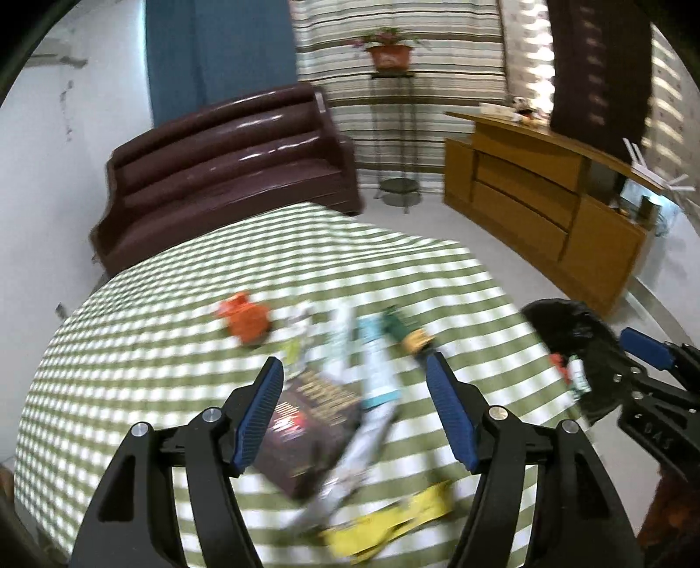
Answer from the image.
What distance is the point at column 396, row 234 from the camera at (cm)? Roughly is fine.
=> 43 centimeters.
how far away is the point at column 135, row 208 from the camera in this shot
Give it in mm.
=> 1442 millimeters.
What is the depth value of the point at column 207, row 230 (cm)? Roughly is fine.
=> 139 centimeters.
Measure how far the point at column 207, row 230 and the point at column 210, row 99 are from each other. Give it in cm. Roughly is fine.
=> 115 centimeters.
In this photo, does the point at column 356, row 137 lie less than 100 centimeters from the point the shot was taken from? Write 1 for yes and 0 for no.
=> 0
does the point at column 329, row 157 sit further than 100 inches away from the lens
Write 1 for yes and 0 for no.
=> 0
